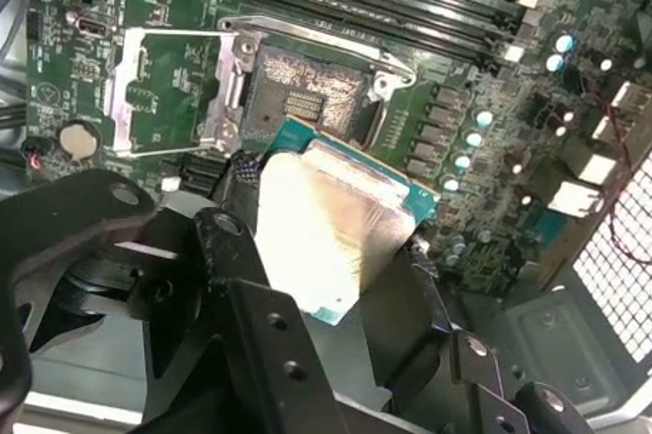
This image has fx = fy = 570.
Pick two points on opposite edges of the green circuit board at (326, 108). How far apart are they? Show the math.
True size: about 29.9 cm
Opposite edges: (29, 108), (595, 108)
Size in the image = 595 - 29 = 566 px
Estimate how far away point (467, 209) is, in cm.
33.2
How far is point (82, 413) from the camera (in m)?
0.219
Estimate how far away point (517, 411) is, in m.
0.098
